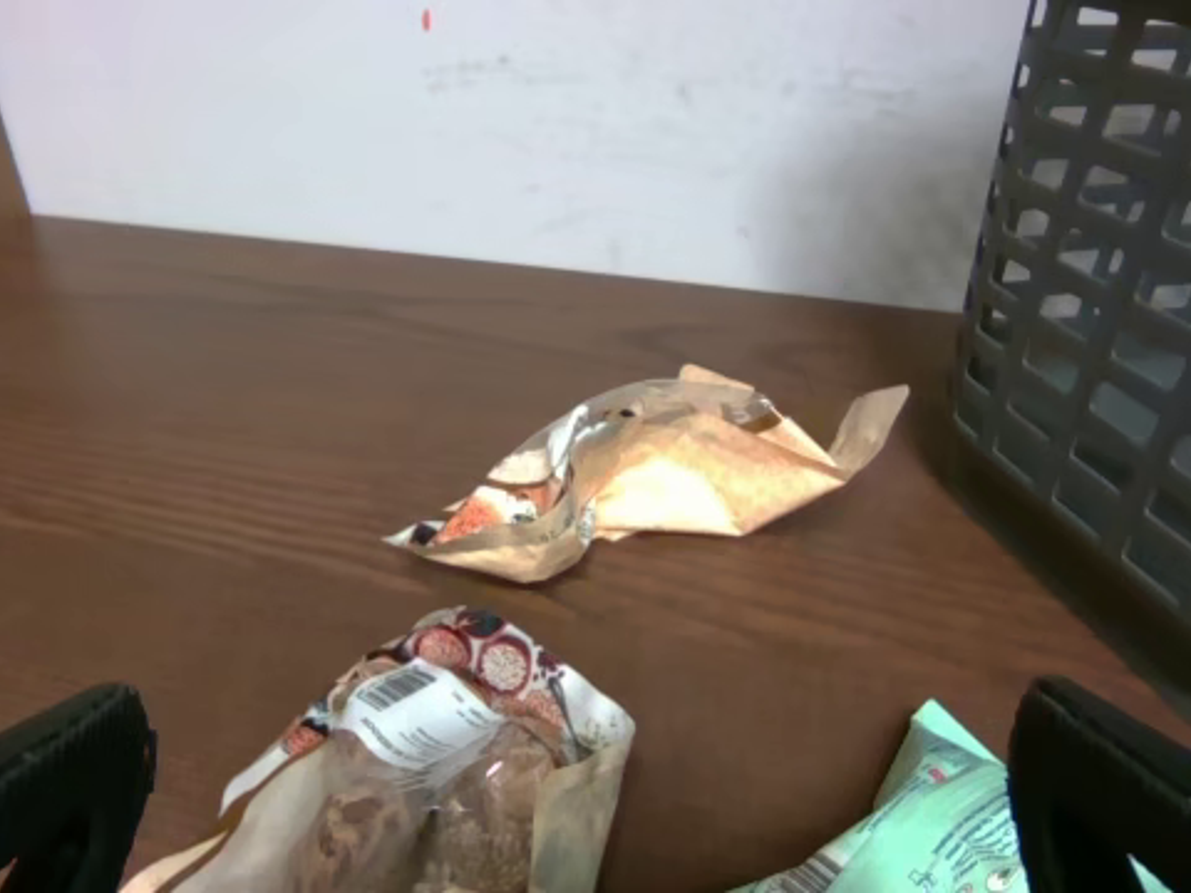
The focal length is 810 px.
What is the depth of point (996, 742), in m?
0.284
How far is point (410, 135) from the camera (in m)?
0.583
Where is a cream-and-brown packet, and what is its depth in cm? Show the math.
Location: (678, 457)
Edge pixels: (630, 386), (662, 529)
Size in pixels = √((662 − 630)² + (529 − 386)²) = 147 px
Actual size ≈ 6.7 cm
Distance = focal length × actual size / size in pixels = 810 × 6.7 / 147 = 36.9 cm
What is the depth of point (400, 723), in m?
0.242
